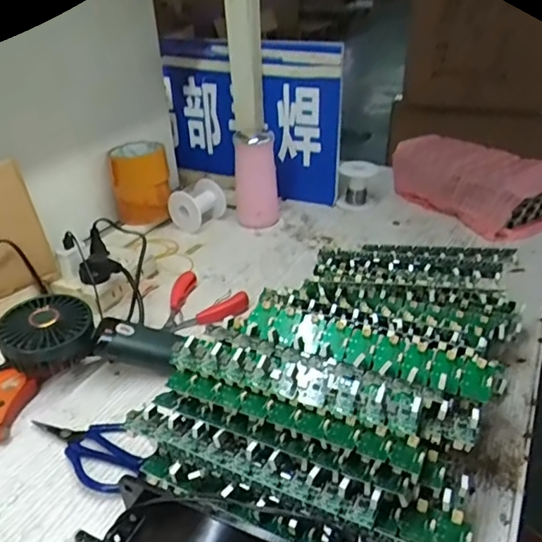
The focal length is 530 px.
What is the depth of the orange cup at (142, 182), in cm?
81.1
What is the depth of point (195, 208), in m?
0.793
